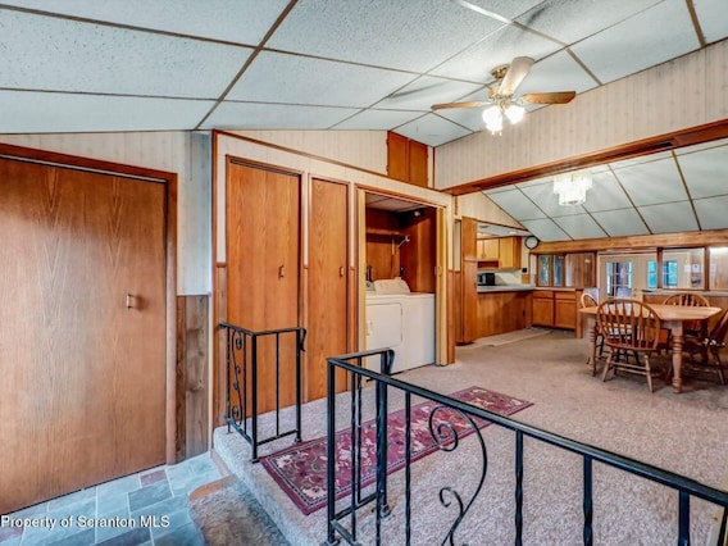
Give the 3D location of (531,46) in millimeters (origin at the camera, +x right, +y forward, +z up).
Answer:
(974, 2026, 1323)

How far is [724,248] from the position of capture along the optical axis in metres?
5.14

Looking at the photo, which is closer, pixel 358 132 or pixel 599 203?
pixel 358 132

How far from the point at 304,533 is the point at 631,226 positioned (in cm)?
649

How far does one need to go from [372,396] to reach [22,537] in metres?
2.25

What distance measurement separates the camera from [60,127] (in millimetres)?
1874

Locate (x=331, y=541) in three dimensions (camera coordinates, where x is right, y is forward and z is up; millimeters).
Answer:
(-138, 1420, -1110)

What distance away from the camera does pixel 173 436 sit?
2315 millimetres

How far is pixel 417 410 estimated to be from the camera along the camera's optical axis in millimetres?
2738

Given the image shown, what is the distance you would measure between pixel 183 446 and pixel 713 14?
13.5 feet

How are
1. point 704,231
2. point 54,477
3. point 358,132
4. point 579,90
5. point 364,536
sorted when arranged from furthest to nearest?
point 704,231, point 358,132, point 579,90, point 54,477, point 364,536

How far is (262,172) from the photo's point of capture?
270 centimetres

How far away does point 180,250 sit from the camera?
2.34 metres

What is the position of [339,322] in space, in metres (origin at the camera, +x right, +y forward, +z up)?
(-0.24, 3.19, -0.46)

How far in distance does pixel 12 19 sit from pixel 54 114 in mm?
834

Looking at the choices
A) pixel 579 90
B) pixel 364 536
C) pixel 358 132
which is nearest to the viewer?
pixel 364 536

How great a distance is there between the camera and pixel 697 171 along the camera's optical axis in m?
4.19

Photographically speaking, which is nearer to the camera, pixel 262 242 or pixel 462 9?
pixel 462 9

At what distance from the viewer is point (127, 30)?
46.0 inches

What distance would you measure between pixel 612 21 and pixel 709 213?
453 centimetres

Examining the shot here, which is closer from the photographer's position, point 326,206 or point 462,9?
point 462,9

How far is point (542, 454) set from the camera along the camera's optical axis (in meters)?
2.07

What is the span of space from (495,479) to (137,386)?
2.25 m
